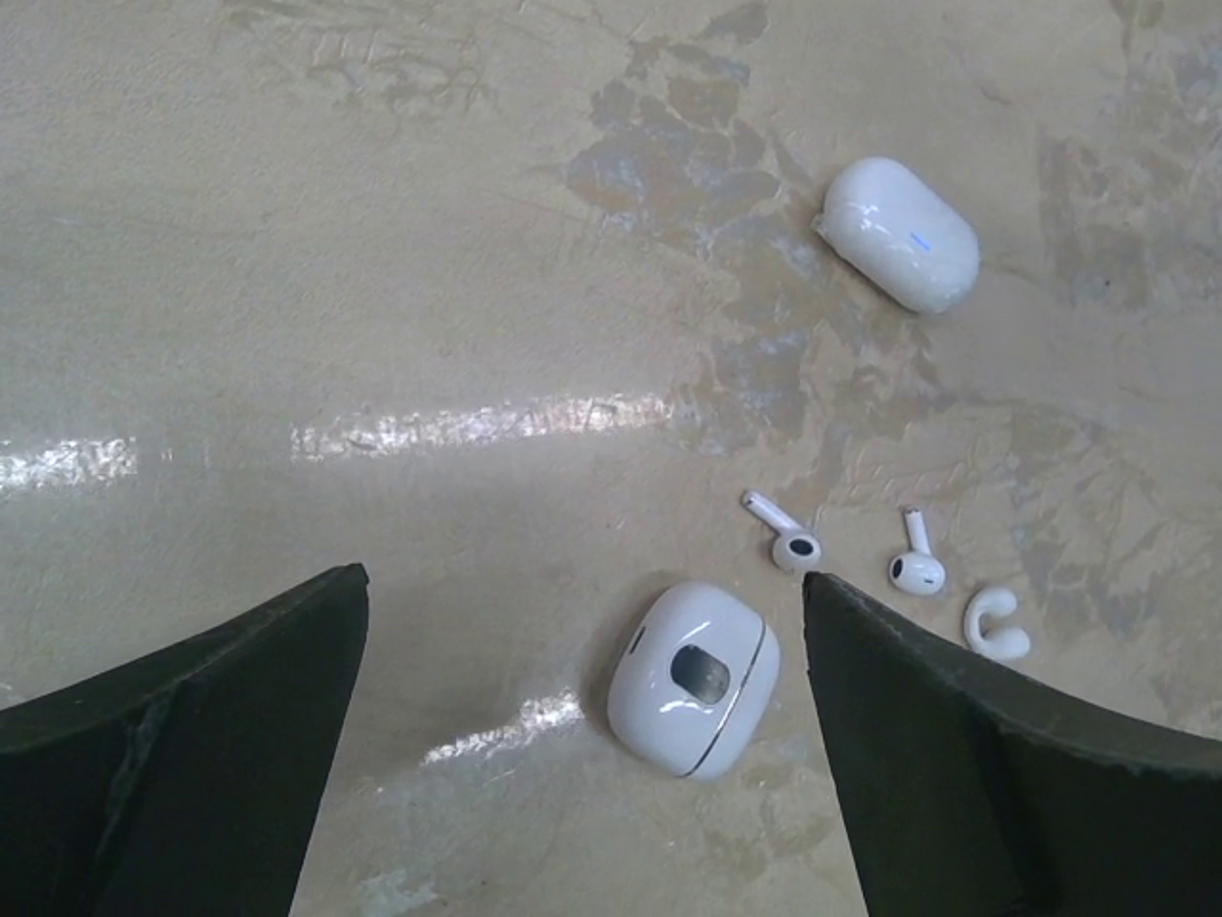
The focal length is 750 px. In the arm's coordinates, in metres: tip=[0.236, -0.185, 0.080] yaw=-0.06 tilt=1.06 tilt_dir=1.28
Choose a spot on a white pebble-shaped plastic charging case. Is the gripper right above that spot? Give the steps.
White pebble-shaped plastic charging case: pixel (884, 220)
Going straight down, the gripper lands at: (497, 588)
Gap right in the image: about 0.127 m
Gap up in the image: about 0.127 m
Image right, in the arm's axes = (cos(yaw), sin(yaw)) = (cos(-0.06), sin(-0.06)) = (0.998, -0.060)
Image up, in the arm's axes = (-sin(yaw), cos(yaw)) = (0.060, 0.998)
Move = gap right * image right + gap up * image up = 0.127 * (0.998, -0.060) + 0.127 * (0.060, 0.998) = (0.134, 0.119) m
Target = tip + move = (0.236, -0.185) + (0.134, 0.119) = (0.370, -0.066) m
Distance to move = sqrt(0.134^2 + 0.119^2) = 0.179 m
Lined up (within 0.02 m)? 0.179 >= 0.02, so no
